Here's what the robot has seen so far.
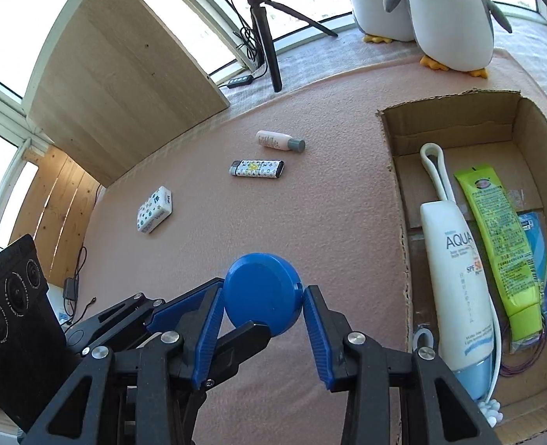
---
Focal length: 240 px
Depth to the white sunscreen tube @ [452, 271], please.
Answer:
The white sunscreen tube @ [452, 271] sits about 12 centimeters away.
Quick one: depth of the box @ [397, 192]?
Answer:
Roughly 14 centimeters.
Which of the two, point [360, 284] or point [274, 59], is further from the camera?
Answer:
Point [274, 59] is further away.
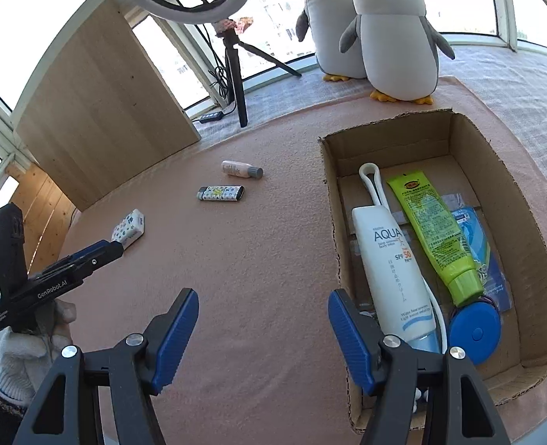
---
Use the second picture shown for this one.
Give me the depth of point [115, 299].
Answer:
34 centimeters from the camera.
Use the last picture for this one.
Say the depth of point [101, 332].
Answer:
Approximately 31 centimeters.
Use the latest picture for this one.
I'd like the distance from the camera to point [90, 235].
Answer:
Point [90, 235] sits about 52 centimeters away.
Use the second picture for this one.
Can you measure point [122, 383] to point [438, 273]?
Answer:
About 21 centimeters, straight-line.
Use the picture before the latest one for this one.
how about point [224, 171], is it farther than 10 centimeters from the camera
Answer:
yes
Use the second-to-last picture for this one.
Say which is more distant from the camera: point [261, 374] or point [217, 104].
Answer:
Point [217, 104], it's more distant.
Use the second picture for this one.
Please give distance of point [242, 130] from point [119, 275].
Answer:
Just about 35 centimeters.
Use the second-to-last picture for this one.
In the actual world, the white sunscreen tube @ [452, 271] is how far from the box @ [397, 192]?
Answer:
Looks like 6 centimeters.
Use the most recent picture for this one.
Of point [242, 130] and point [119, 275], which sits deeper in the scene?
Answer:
Point [242, 130] is the more distant one.
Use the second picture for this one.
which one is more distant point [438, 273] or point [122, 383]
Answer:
My answer is point [438, 273].
